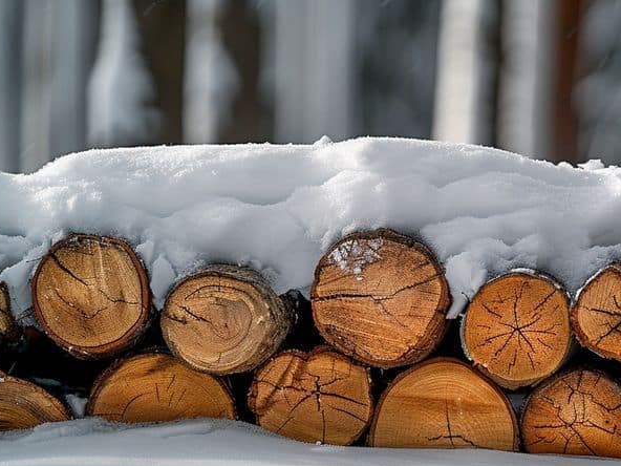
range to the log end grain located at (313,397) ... 1.62 meters.
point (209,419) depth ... 1.63 meters.
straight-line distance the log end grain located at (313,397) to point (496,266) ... 0.36 meters.
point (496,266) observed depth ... 1.58 meters.
